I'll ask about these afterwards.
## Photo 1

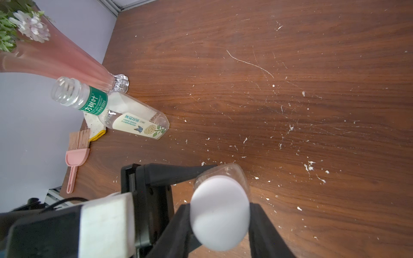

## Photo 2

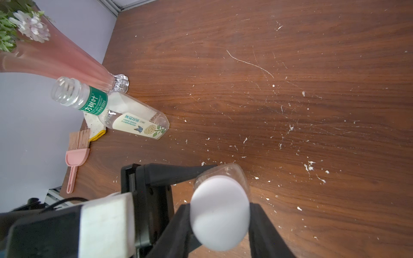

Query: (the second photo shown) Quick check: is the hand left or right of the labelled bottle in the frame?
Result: right
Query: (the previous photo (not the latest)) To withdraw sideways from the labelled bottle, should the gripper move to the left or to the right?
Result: right
